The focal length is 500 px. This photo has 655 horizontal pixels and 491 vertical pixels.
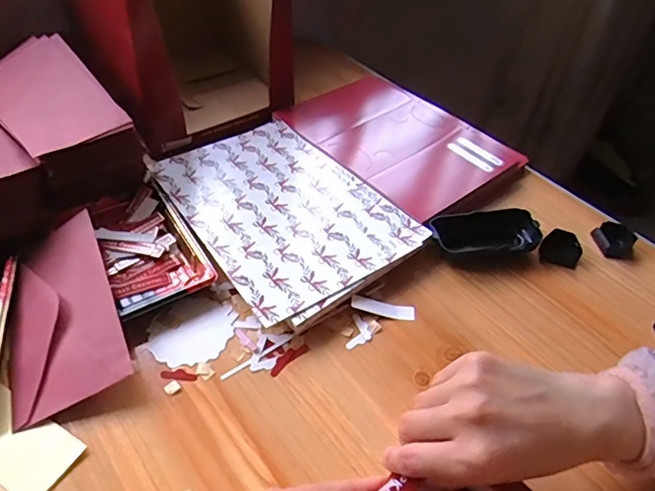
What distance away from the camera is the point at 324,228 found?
0.50m

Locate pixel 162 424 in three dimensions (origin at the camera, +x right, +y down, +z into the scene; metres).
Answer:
(-0.122, 0.134, 0.378)

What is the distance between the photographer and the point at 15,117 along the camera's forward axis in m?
0.49

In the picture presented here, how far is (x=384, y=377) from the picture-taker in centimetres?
40.8

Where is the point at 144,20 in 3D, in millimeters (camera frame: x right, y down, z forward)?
(-179, -221, 498)

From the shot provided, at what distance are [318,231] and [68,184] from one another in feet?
0.81

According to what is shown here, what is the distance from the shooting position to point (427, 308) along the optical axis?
45.7cm

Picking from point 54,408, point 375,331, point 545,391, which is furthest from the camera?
point 375,331

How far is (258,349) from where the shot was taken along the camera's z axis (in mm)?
422

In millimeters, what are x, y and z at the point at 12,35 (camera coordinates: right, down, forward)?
(-413, -277, 676)

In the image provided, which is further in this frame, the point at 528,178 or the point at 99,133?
the point at 528,178

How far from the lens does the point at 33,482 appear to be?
13.54 inches

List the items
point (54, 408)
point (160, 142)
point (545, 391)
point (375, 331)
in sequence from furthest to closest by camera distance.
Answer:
point (160, 142) → point (375, 331) → point (54, 408) → point (545, 391)

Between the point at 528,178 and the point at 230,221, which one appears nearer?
the point at 230,221

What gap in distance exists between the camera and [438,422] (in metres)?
0.30

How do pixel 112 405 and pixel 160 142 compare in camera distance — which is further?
pixel 160 142

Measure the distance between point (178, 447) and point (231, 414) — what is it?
0.04 metres

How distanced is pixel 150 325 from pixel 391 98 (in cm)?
44.3

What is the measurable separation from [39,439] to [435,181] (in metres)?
0.47

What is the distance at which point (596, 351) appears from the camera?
16.87 inches

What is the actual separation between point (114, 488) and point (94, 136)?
0.30 metres

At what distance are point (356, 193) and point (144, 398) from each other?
0.28 m

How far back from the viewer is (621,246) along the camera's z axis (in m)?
0.51
